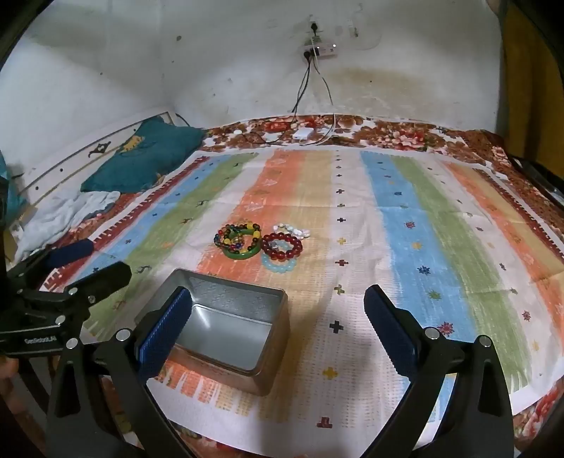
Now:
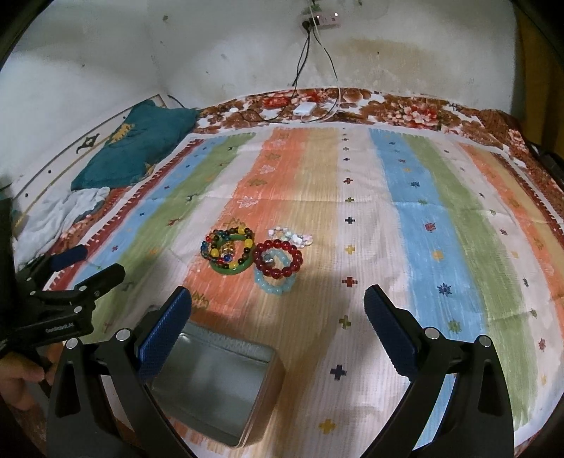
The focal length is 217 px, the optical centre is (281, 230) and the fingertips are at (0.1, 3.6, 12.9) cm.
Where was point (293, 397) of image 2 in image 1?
[297, 350]
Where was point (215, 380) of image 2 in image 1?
[228, 338]
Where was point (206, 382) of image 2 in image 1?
[220, 339]
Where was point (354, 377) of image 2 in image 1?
[351, 331]
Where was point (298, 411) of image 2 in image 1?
[303, 361]
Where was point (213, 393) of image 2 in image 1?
[226, 346]
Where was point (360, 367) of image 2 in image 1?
[354, 324]
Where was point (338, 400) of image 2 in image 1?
[338, 350]
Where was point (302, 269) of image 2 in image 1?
[301, 254]
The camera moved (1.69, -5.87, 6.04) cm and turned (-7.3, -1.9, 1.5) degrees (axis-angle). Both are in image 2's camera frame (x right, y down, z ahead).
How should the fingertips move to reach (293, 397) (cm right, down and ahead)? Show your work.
Same point in image 1: (297, 350)
Lens distortion: too large to triangulate
Depth ≈ 16.4 cm
Right of the camera ≈ 1.2 cm
Down from the camera ≈ 16.1 cm
From the fingertips = (right, down, depth) - fingertips = (1.2, 16.1, 16.4) - (0.1, 3.6, 12.9) = (1.1, 12.5, 3.5) cm
Between the fingers? no
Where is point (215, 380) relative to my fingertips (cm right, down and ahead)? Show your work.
Same point in image 1: (228, 338)
Lens distortion: too large to triangulate
Depth ≈ 18.5 cm
Right of the camera ≈ -7.1 cm
Down from the camera ≈ 16.1 cm
From the fingertips = (right, down, depth) - fingertips = (-7.1, 16.1, 18.5) - (0.1, 3.6, 12.9) = (-7.2, 12.5, 5.6) cm
Between the fingers? no
